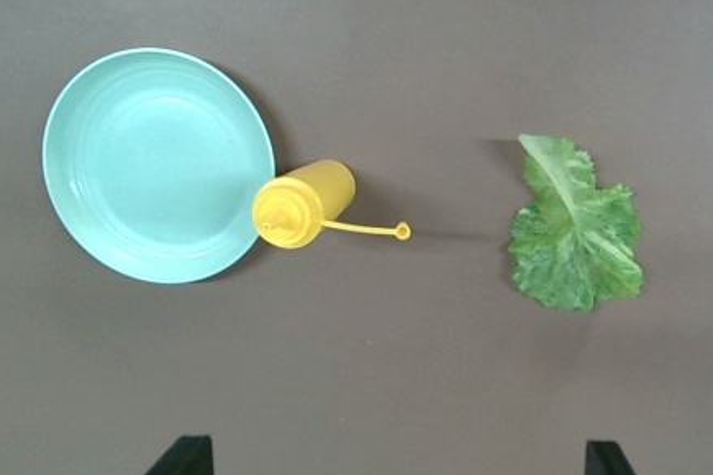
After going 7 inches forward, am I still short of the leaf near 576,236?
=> yes
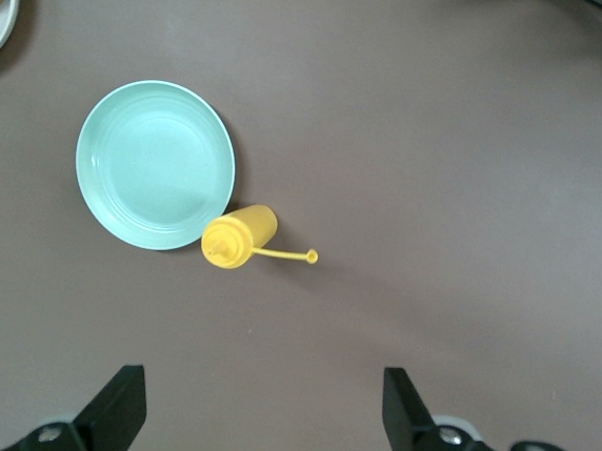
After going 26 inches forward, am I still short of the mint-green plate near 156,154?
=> no
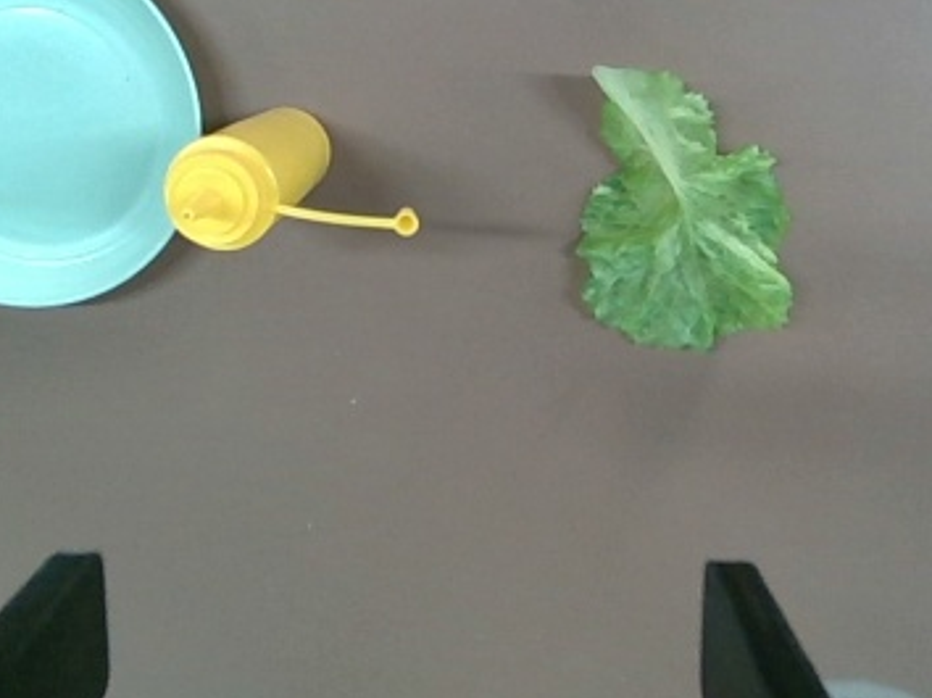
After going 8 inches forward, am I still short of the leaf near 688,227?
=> yes
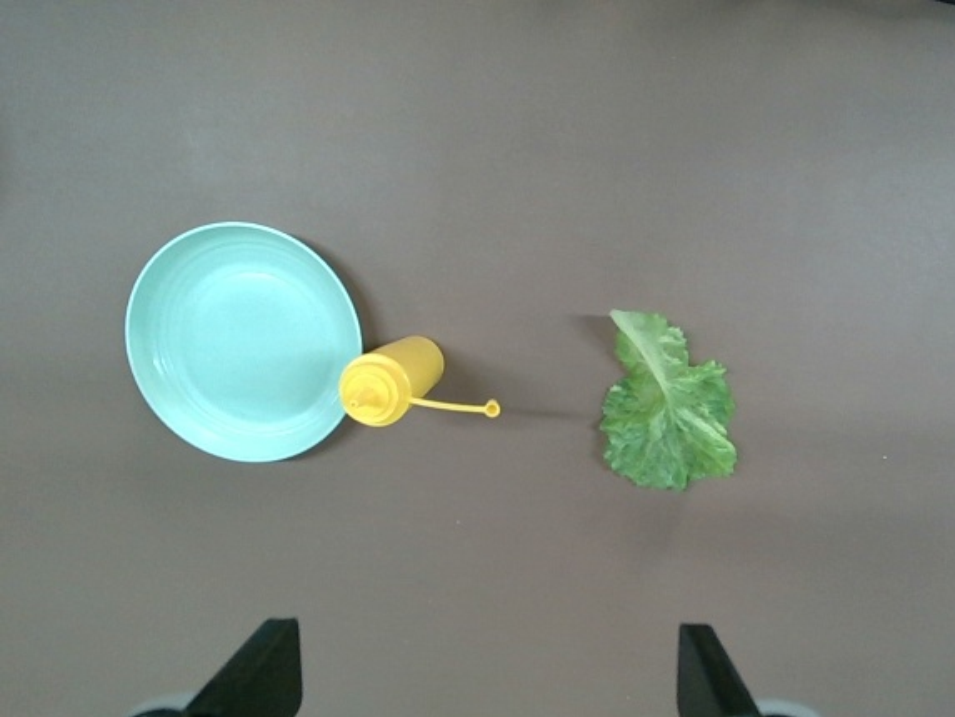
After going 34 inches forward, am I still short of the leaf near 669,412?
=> no
